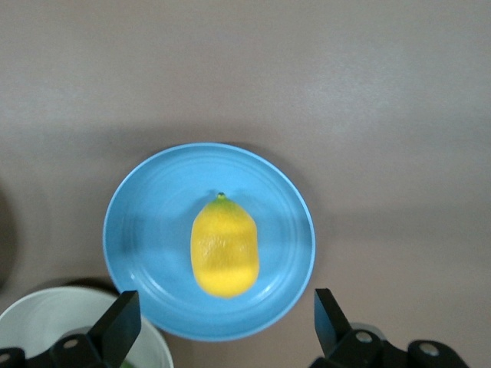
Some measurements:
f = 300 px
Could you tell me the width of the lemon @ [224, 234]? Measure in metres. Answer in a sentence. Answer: The width across the lemon @ [224, 234] works out to 0.055 m.
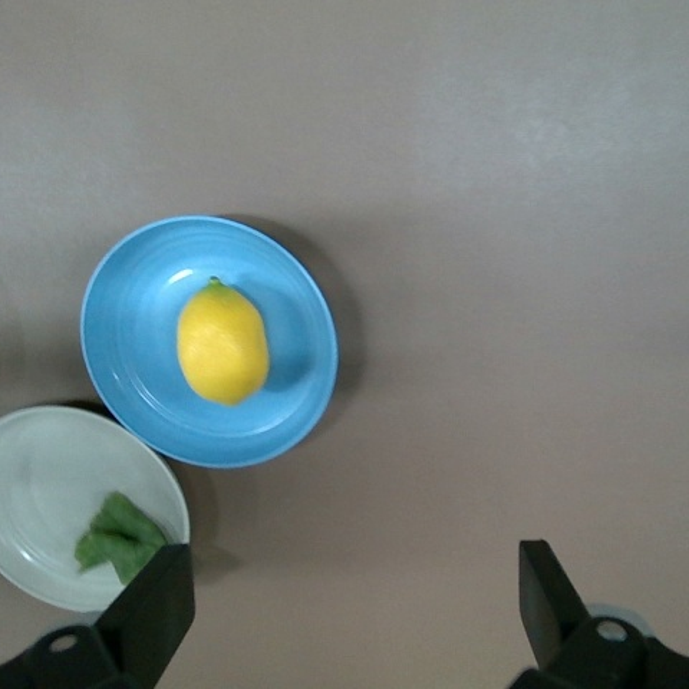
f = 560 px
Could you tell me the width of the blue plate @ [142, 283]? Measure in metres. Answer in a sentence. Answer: The width across the blue plate @ [142, 283] works out to 0.195 m.
